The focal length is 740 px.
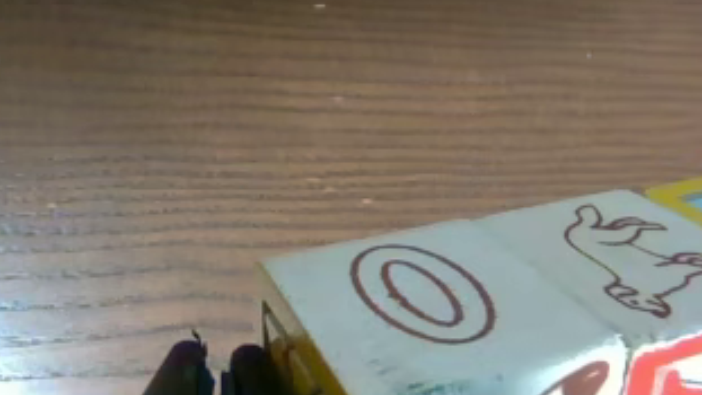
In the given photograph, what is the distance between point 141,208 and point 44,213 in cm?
2.5

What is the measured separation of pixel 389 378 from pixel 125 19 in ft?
0.412

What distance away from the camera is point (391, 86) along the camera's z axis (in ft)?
0.720

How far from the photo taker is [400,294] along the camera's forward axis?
92mm

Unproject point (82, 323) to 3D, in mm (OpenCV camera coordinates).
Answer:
(-67, 32, 178)

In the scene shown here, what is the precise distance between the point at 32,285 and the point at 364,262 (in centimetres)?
10.7

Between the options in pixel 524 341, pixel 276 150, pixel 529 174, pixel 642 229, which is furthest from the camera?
pixel 529 174

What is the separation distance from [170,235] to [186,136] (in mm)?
26

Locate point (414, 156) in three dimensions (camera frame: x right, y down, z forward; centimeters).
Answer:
(1.8, -1.3, 22.8)

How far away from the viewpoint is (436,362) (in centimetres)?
8.3

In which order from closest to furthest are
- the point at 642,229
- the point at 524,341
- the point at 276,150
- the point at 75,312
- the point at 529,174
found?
the point at 524,341
the point at 642,229
the point at 75,312
the point at 276,150
the point at 529,174

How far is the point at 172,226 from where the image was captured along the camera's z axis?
0.188 metres

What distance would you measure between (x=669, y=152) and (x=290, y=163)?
16.1cm

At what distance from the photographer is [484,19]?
235 millimetres

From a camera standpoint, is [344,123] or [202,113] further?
[344,123]

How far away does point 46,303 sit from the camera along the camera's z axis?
0.172 metres

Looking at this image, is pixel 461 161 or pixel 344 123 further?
pixel 461 161

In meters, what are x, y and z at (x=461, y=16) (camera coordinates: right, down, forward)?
(0.033, -0.056, 0.230)

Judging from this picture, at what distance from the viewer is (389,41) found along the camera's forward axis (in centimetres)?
21.7

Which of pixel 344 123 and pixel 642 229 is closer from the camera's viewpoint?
pixel 642 229

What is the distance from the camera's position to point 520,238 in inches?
4.14

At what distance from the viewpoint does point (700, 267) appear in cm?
10.4

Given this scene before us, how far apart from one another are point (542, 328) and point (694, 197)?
4.4cm
